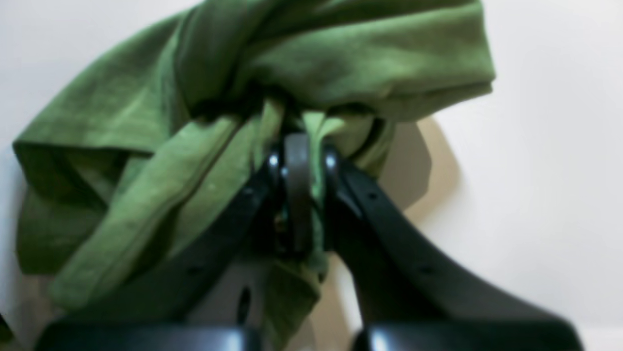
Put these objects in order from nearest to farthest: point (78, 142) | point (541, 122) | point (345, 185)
point (345, 185)
point (78, 142)
point (541, 122)

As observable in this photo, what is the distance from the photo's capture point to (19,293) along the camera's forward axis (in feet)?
0.487

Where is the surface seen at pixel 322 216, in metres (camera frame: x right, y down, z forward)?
(0.004, 0.015, 0.098)

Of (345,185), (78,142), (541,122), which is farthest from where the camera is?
(541,122)

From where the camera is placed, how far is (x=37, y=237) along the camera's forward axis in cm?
13.5

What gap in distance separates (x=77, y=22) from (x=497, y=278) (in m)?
0.344

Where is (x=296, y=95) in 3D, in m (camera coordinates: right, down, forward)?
(-0.006, -0.033, 0.113)

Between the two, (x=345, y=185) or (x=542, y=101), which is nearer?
(x=345, y=185)

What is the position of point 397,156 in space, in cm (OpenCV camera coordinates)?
(5.7, -1.2, 18.4)

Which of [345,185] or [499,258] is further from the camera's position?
[499,258]

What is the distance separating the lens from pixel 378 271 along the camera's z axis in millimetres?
67

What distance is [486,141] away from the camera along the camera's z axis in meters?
0.186

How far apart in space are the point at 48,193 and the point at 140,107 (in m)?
0.066

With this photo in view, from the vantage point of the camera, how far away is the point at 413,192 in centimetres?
17.6

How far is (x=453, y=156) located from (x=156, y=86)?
183 millimetres

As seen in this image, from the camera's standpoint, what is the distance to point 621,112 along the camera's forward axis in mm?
191

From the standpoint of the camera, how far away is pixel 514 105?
0.639 feet

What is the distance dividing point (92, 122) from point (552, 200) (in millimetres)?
269

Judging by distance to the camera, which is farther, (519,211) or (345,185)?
(519,211)

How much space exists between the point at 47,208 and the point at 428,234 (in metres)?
0.210

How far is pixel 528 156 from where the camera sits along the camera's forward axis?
18.2 cm

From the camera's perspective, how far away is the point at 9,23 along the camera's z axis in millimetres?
207

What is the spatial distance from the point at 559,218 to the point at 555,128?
64 mm
